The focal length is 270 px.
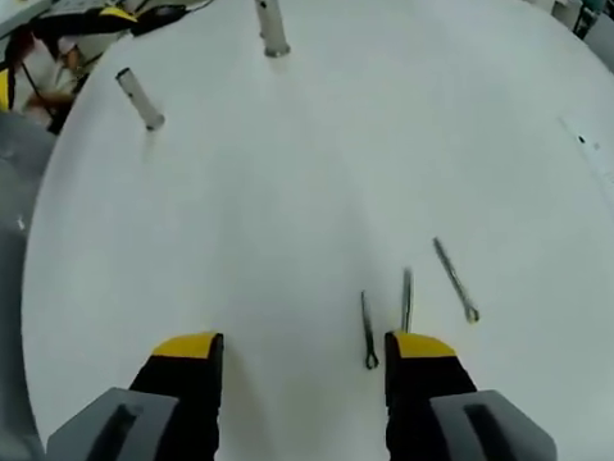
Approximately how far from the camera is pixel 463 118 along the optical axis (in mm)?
176

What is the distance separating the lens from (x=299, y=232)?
0.493 ft

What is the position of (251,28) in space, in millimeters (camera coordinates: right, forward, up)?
(-64, 257, 242)

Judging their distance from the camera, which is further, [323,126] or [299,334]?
[323,126]

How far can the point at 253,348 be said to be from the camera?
128 mm

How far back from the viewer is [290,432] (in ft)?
0.36

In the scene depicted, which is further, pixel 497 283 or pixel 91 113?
pixel 91 113

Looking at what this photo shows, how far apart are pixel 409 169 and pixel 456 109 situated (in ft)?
0.27

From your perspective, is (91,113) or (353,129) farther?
(91,113)

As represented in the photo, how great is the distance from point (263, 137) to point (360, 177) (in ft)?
0.24

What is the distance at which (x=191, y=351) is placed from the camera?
9.2 centimetres

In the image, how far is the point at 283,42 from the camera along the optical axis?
8.24 inches

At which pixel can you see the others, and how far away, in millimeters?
(406, 297), 132 millimeters

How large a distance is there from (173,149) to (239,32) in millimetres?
191

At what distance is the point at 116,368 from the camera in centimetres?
12.3

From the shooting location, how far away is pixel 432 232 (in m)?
0.14

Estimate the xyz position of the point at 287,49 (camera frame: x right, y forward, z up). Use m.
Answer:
(-0.017, 0.218, 0.173)

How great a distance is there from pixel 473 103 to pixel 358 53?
0.12 m
